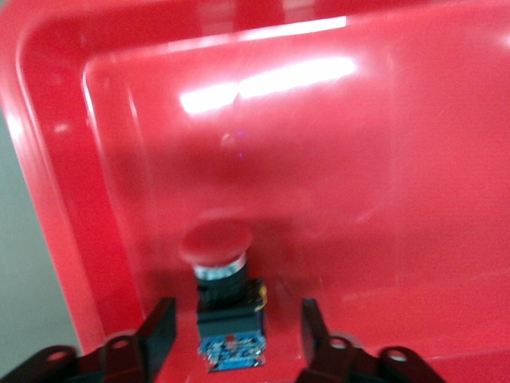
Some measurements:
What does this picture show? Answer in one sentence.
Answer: A red push button with a silver ring, a dark body and a blue circuit board at its base sits in a shiny red plastic bin, with black gripper fingers at the bottom edge of the view.
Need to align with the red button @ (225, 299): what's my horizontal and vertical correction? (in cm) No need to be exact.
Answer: left 1 and up 1
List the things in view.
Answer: Red push button with blue circuit board, red plastic bin, black gripper fingers, grey surface
